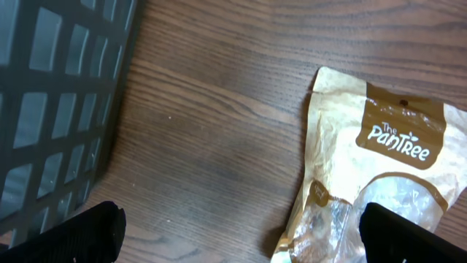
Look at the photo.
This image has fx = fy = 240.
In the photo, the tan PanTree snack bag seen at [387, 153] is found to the right of the gripper.
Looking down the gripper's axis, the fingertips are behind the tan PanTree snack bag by 9.8cm.
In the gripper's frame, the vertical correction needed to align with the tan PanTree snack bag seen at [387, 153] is 2.9cm down.
